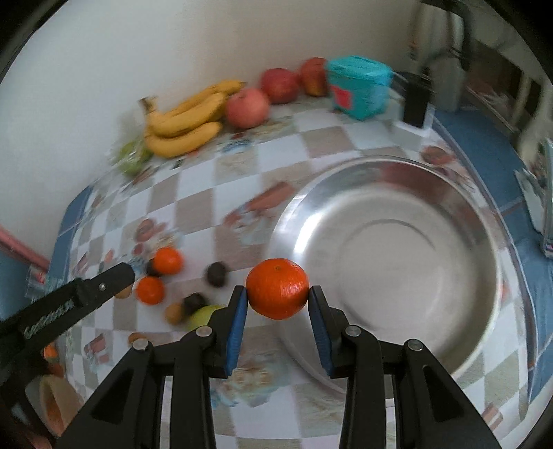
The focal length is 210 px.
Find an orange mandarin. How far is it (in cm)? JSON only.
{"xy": [277, 288], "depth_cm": 11.1}
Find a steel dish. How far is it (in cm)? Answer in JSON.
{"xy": [397, 276], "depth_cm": 17.3}
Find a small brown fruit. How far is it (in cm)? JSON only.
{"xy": [174, 313], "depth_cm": 19.6}
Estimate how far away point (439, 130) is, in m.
0.23
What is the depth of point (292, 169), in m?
0.26
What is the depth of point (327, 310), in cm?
9.1
